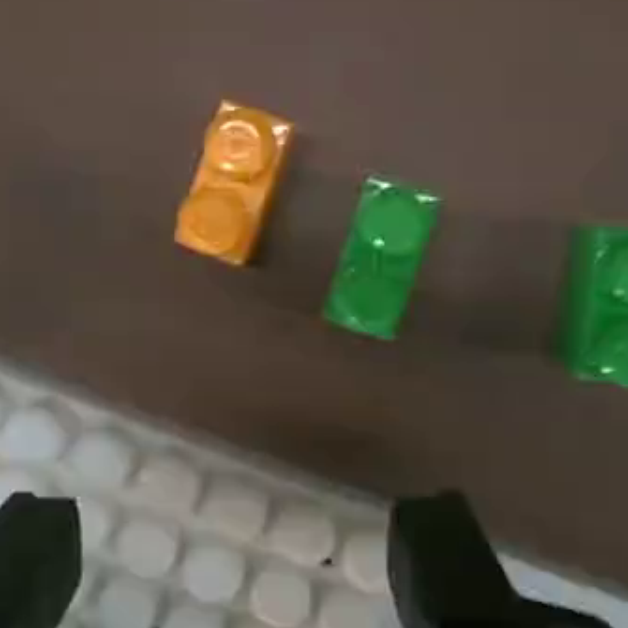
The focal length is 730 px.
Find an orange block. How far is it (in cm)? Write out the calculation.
Pixel: (231, 184)
Edge pixels: (208, 255), (257, 109)
Size in the image = sqrt((257 - 208)^2 + (255 - 109)^2) = 154 px
True size: about 5.9 cm
Depth = focal length * true size / size in the image = 730 * 5.9 / 154 = 28.0 cm
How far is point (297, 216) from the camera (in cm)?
33.3
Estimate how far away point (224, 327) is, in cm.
34.1
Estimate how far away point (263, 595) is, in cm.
31.5
